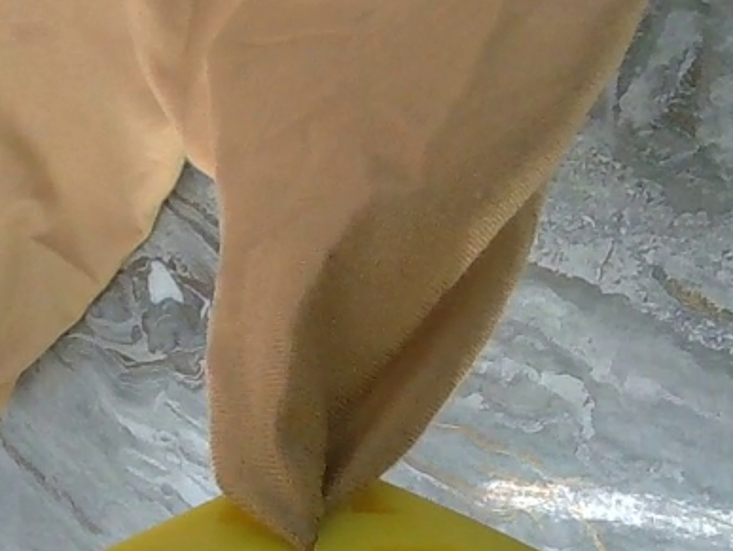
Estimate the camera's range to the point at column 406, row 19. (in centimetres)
approx. 17.7 cm
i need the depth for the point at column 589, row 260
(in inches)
approx. 7.2 in
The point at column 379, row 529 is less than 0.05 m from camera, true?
no
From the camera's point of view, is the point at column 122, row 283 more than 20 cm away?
yes
